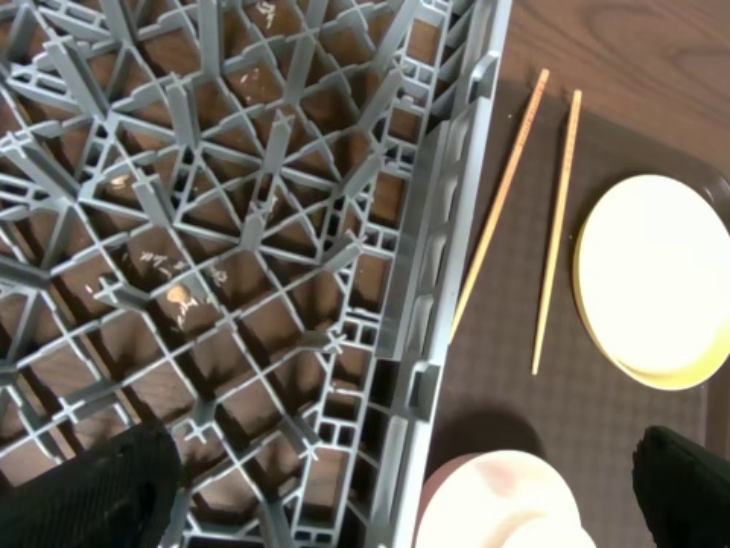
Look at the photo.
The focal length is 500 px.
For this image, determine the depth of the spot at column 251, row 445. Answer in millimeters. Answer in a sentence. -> By my estimate, the spot at column 251, row 445 is 314 mm from the camera.
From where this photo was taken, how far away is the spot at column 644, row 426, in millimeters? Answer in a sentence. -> The estimated depth of the spot at column 644, row 426 from the camera is 400 mm.
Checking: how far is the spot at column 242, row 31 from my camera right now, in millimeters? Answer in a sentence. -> The photo places the spot at column 242, row 31 at a depth of 345 mm.
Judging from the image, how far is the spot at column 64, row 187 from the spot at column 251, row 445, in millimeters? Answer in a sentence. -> Going straight from the spot at column 64, row 187 to the spot at column 251, row 445 covers 185 mm.
